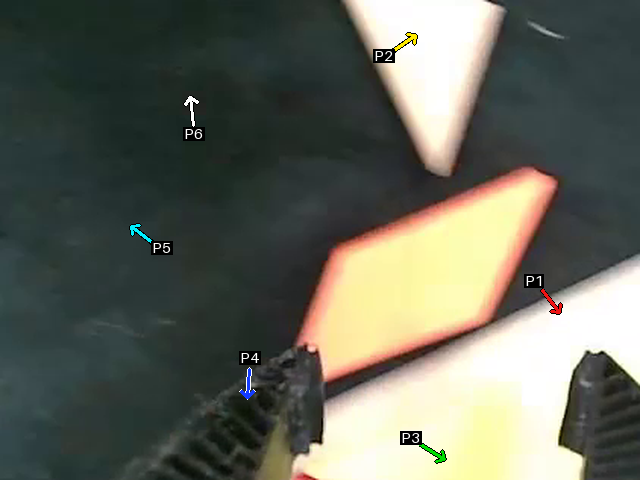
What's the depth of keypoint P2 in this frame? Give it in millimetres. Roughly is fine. approx. 138 millimetres
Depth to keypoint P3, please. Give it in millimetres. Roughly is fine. approx. 158 millimetres
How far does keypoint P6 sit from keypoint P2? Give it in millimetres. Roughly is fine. approx. 48 millimetres
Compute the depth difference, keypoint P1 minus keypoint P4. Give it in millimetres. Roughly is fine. approx. 36 millimetres
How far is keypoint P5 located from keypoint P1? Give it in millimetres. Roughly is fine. approx. 96 millimetres
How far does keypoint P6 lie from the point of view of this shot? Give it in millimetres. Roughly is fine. approx. 147 millimetres
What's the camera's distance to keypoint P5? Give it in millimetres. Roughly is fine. approx. 155 millimetres
